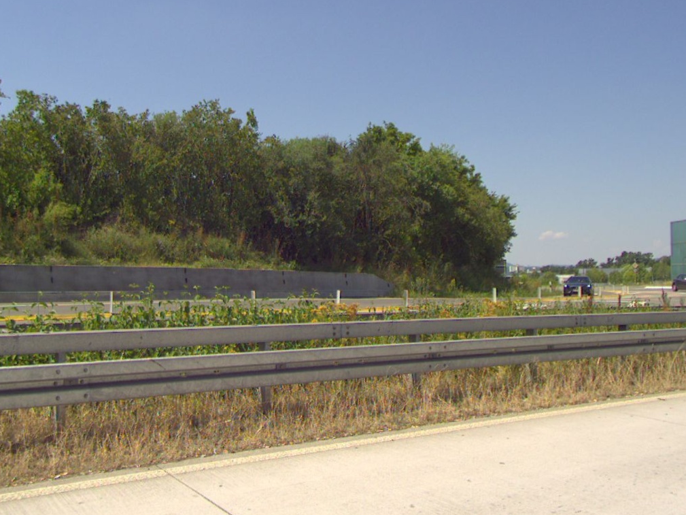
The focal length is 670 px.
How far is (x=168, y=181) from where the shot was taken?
28.2 metres

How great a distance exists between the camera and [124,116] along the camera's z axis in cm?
2666

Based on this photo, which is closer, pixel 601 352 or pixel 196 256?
pixel 601 352

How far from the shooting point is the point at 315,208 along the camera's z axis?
28870mm

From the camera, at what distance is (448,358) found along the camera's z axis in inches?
300

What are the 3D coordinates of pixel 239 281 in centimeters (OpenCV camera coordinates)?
(-399, 89, 2553)

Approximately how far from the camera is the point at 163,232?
81.5ft

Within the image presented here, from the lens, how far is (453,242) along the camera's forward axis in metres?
50.1

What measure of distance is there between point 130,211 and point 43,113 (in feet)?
15.3

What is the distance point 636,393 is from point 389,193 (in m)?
27.9

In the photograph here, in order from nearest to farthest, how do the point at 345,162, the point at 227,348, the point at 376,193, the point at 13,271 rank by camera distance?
the point at 227,348 → the point at 13,271 → the point at 345,162 → the point at 376,193

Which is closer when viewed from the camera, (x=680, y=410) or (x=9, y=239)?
(x=680, y=410)

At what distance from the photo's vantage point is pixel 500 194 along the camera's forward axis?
78.1 meters

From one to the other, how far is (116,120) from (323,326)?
21072mm

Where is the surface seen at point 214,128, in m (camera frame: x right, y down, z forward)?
(-5.77, -5.55, 29.52)

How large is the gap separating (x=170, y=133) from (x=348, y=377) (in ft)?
70.8

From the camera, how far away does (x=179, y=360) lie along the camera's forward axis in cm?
549

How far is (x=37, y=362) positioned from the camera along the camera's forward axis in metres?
5.72

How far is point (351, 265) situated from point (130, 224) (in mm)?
11924

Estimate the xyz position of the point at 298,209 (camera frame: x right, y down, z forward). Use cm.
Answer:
(-196, -197, 2900)

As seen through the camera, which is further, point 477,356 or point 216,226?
point 216,226

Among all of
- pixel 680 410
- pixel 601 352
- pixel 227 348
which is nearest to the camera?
pixel 227 348

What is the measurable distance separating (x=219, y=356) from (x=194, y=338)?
1.05 feet
